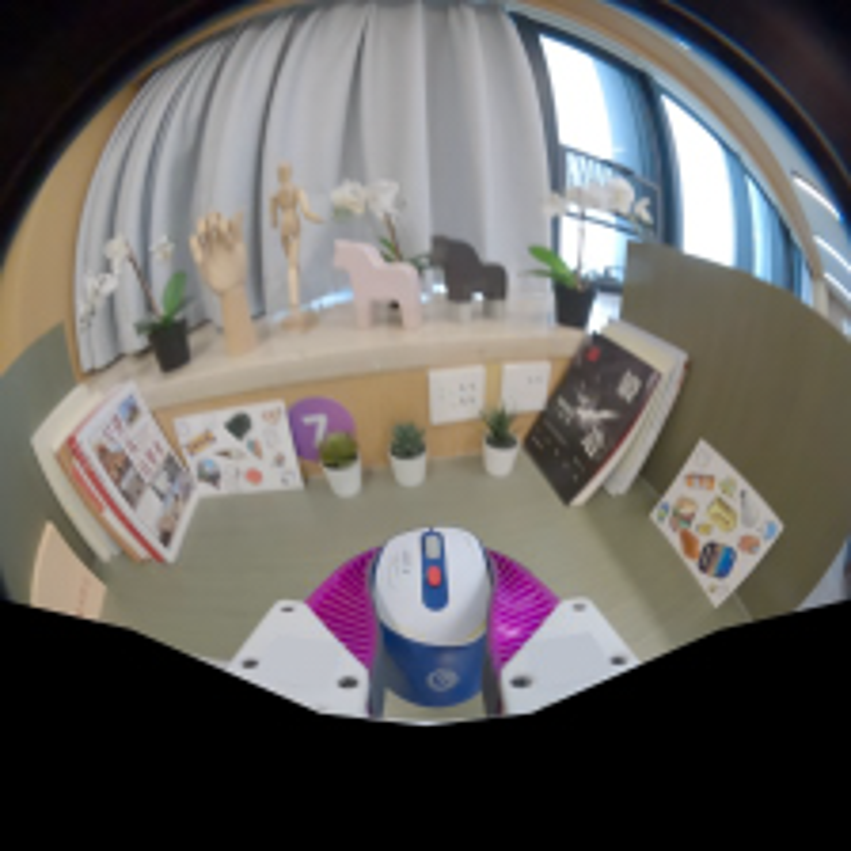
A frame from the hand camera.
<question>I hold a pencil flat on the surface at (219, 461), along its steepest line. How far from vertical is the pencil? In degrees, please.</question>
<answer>10 degrees.</answer>
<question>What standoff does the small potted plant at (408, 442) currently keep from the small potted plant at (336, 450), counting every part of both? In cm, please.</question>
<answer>5cm.</answer>
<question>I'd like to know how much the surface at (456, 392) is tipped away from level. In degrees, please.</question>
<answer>85 degrees.</answer>
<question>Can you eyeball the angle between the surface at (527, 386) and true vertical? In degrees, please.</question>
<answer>4 degrees.</answer>
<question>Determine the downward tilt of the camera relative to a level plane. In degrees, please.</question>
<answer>32 degrees.</answer>
